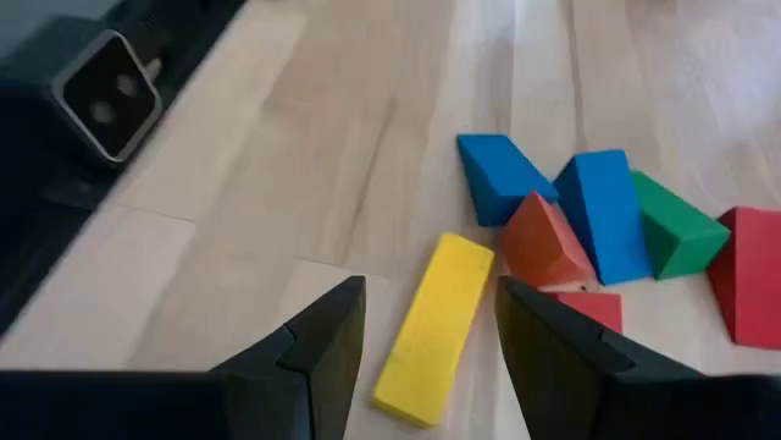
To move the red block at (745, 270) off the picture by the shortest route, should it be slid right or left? right
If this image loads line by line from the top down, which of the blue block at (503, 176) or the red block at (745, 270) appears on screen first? the blue block
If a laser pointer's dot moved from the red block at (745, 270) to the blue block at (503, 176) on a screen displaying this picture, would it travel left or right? left
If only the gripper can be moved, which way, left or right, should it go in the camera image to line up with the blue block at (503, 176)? right
